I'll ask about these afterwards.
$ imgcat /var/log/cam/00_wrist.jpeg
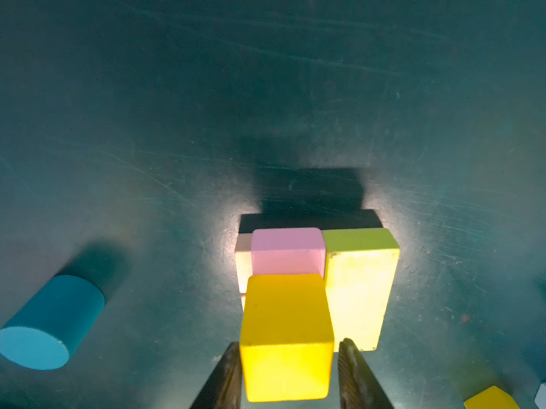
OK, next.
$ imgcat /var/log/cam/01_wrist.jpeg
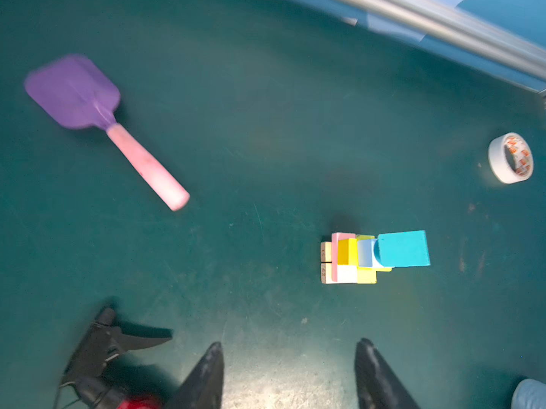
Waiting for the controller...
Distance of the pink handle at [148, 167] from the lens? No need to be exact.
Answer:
11 inches
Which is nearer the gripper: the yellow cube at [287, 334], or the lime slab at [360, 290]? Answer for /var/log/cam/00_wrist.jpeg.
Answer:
The yellow cube
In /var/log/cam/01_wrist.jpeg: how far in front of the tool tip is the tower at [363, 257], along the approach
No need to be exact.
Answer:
7 inches
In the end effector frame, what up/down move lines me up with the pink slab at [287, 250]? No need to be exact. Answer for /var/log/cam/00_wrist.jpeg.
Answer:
Up by 1 inch
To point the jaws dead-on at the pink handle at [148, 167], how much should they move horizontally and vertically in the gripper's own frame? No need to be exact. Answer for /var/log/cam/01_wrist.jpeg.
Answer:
Left by 6 inches, up by 0 inches
